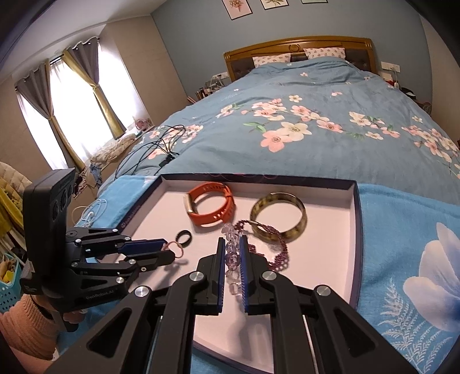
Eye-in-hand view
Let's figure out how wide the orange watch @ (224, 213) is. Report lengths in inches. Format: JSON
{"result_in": 2.4}
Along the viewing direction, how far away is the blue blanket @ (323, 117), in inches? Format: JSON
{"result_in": 20.3}
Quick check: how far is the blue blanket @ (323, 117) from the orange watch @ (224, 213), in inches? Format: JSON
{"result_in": 21.7}
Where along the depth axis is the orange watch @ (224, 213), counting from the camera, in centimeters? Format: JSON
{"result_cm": 20.0}
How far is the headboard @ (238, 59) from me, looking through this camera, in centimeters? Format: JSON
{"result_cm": 165.3}
